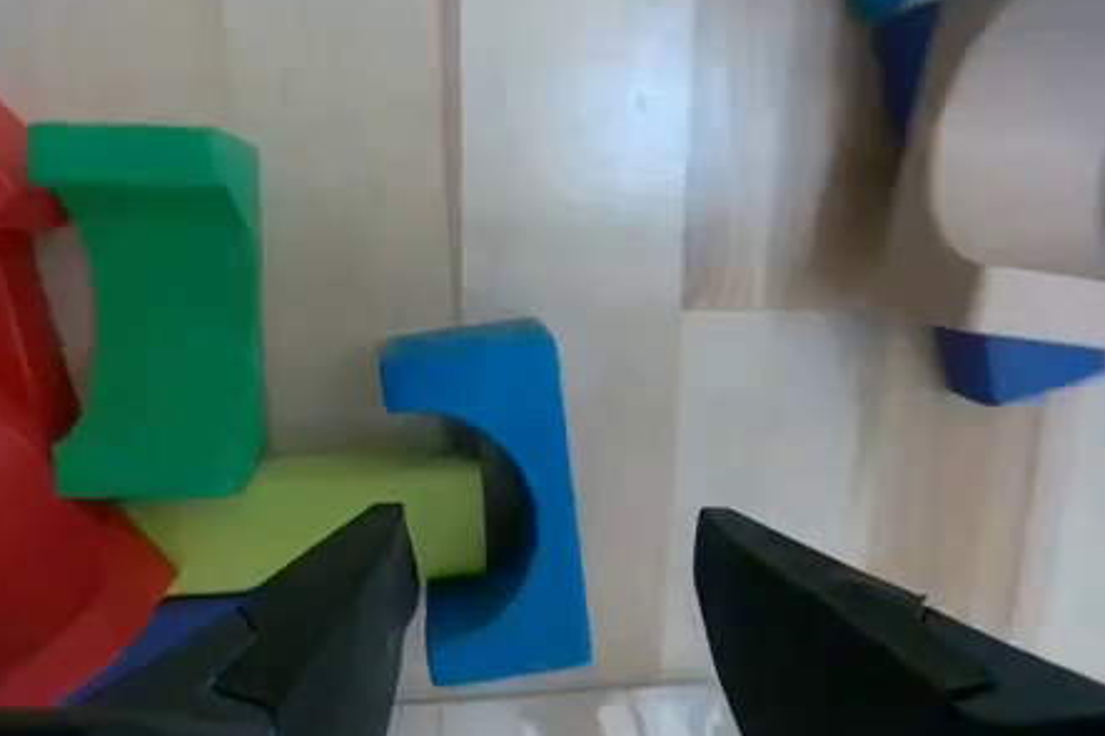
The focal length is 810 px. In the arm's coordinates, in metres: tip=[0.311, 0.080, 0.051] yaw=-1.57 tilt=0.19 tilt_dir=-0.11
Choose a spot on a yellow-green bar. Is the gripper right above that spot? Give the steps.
Yellow-green bar: at (305, 520)
Going straight down, the gripper lands at: (539, 480)
Gap right in the picture: about -0.043 m
Gap up in the picture: about -0.011 m
Picture right, in the arm's axes = (cos(yaw), sin(yaw)) = (cos(-1.57), sin(-1.57)) = (0.001, -1.000)
Picture up, in the arm's axes = (-sin(yaw), cos(yaw)) = (1.000, 0.001)
Move = gap right * picture right + gap up * picture up = -0.043 * (0.001, -1.000) + (-0.011) * (1.000, 0.001) = (-0.011, 0.043) m
New position = tip + move = (0.311, 0.080) + (-0.011, 0.043) = (0.300, 0.123) m
Distance to move = sqrt((-0.011)^2 + 0.043^2) = 0.044 m
Lined up (within 0.02 m)? 0.044 >= 0.02, so no
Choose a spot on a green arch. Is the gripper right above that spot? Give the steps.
Green arch: at (155, 310)
Going straight down, the gripper lands at: (539, 480)
Gap right in the picture: about -0.066 m
Gap up in the picture: about 0.029 m
Picture right, in the arm's axes = (cos(yaw), sin(yaw)) = (cos(-1.57), sin(-1.57)) = (0.001, -1.000)
Picture up, in the arm's axes = (-sin(yaw), cos(yaw)) = (1.000, 0.001)
Move = gap right * picture right + gap up * picture up = -0.066 * (0.001, -1.000) + 0.029 * (1.000, 0.001) = (0.029, 0.066) m
New position = tip + move = (0.311, 0.080) + (0.029, 0.066) = (0.340, 0.146) m
Distance to move = sqrt(0.029^2 + 0.066^2) = 0.072 m
Lined up (within 0.02 m)? 0.072 >= 0.02, so no
